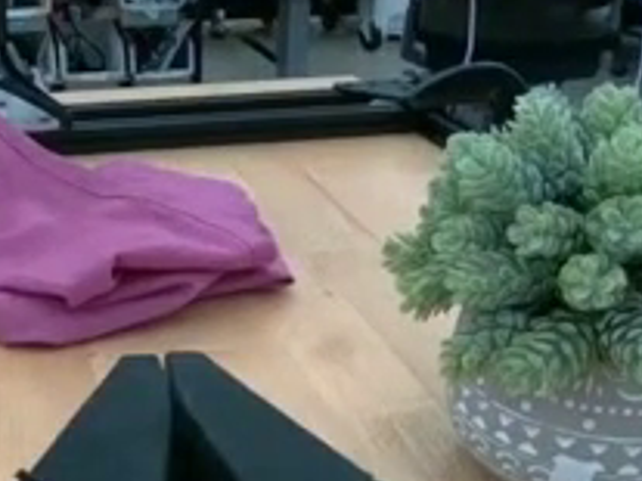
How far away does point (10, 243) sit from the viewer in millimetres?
527

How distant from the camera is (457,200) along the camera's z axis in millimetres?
396

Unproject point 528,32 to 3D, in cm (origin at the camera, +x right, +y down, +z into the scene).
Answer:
(59.6, -62.9, 328.8)

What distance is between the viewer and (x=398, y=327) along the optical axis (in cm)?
53.5

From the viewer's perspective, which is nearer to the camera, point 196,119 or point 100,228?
point 100,228

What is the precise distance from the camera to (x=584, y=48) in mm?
3442

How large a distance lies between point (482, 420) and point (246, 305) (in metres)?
0.172

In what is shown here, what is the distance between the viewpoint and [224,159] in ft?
2.508

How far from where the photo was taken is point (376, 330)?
1.735 ft

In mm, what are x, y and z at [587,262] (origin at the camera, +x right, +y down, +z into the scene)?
(80, 7, 349)

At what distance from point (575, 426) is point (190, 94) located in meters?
0.602

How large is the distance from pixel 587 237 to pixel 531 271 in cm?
2.0

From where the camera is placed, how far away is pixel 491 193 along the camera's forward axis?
37.2cm

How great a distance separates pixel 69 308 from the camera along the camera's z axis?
48.7 cm

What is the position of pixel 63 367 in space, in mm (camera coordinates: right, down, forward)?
(-121, 60, 464)

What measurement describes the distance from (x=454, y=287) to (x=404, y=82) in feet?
1.772

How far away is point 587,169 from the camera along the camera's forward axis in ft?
1.231

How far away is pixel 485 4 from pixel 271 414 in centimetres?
316.8

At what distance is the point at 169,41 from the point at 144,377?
2.713m
